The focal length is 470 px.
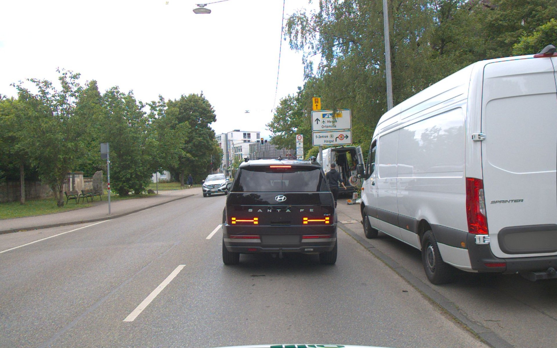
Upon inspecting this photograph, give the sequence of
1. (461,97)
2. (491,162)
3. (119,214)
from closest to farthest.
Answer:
(491,162), (461,97), (119,214)

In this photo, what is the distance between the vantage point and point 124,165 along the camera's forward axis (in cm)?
3303

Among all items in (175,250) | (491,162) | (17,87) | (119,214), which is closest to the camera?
(491,162)

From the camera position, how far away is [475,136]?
4.98 meters

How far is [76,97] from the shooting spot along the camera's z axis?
74.2ft

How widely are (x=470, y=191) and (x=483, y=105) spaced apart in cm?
89

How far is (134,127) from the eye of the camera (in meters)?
34.1

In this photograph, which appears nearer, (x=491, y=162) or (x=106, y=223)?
(x=491, y=162)

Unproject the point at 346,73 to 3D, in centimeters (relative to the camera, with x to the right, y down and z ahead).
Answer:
(291, -425, 2135)

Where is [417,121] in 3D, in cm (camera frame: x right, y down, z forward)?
(200, -71, 694)

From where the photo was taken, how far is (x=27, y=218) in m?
18.8

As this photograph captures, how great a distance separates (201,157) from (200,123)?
4.18 m

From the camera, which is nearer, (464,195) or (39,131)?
(464,195)

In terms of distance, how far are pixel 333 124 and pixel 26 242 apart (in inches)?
600

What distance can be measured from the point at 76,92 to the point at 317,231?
19.3m

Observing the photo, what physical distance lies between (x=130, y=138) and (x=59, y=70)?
415 inches

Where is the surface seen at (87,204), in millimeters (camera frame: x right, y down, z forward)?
(-11586, 1884, 27740)

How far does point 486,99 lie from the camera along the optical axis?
497 cm

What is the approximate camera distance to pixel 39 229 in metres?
15.8

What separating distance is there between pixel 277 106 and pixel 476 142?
60170mm

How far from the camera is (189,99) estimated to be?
2374 inches

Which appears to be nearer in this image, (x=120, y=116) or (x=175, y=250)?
(x=175, y=250)

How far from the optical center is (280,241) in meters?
7.06
